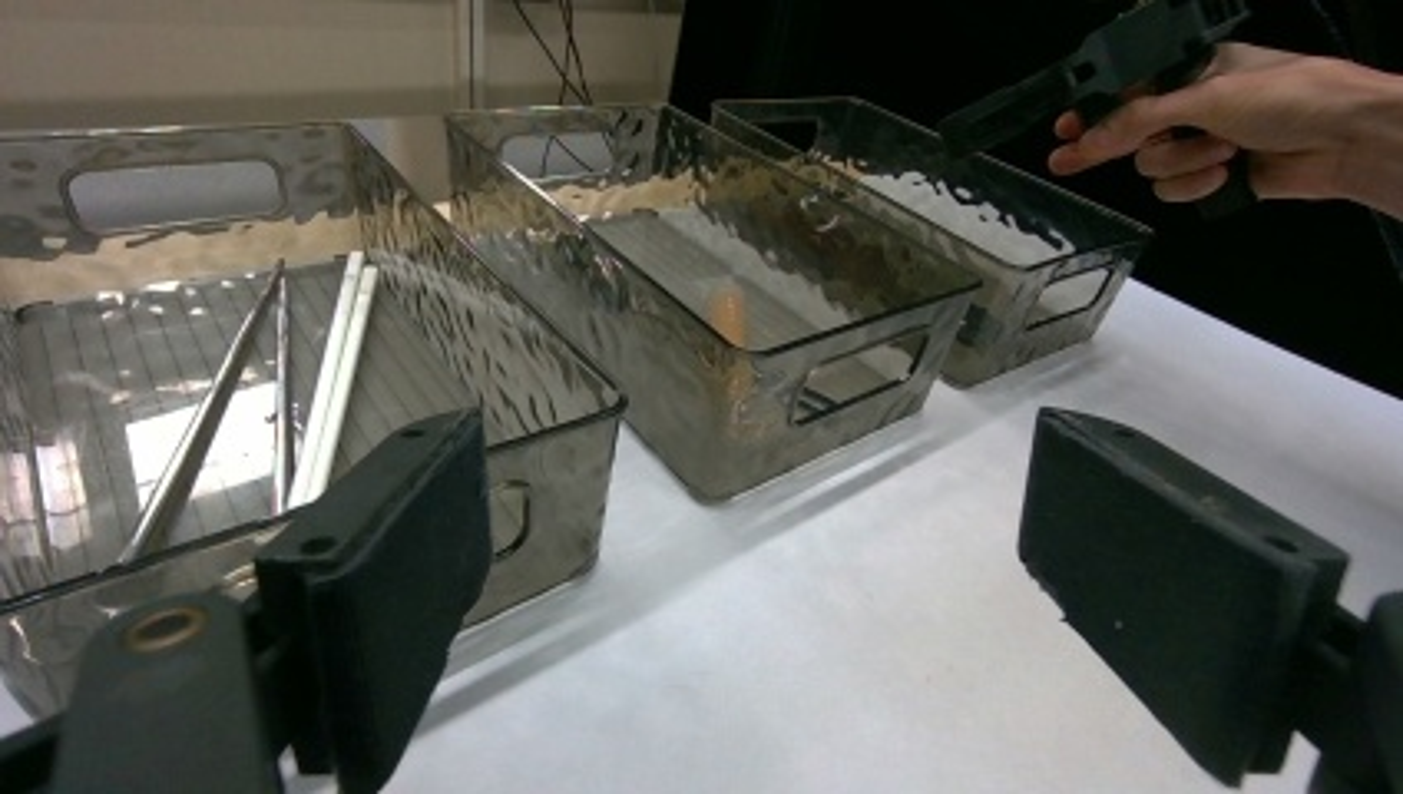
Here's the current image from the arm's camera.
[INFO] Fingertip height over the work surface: 137 millimeters
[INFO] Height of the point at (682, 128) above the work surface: 73 millimeters
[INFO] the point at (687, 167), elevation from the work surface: 51 millimeters
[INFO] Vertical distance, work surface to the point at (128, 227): 36 millimeters
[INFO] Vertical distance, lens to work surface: 207 millimeters
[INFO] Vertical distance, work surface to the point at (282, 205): 41 millimeters
